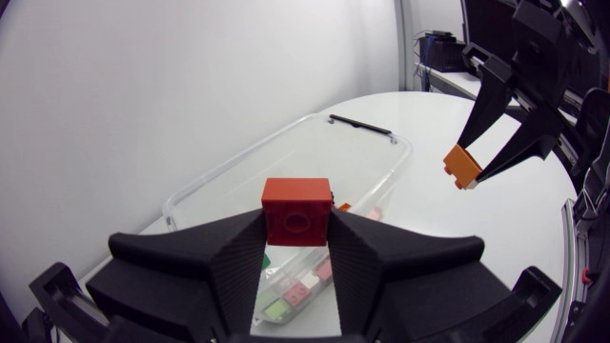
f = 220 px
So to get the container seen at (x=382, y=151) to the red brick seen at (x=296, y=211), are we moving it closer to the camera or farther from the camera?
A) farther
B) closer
B)
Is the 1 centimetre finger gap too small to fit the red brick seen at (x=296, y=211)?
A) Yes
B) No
A)
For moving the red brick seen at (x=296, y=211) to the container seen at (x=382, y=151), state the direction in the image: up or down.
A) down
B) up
B)
